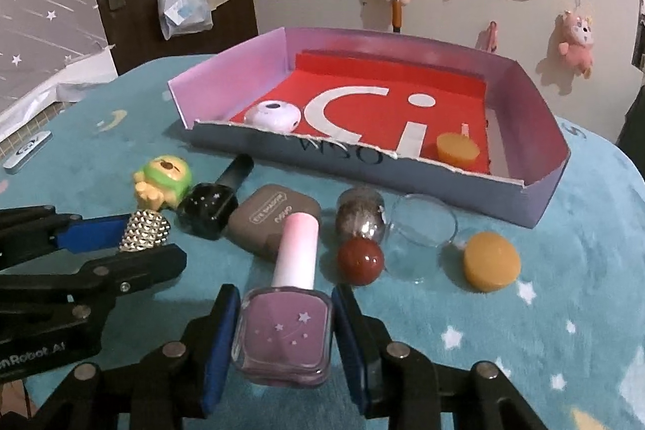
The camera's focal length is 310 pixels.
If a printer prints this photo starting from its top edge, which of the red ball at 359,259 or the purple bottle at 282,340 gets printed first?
the red ball
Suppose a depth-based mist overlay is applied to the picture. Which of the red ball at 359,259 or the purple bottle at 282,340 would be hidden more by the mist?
the red ball
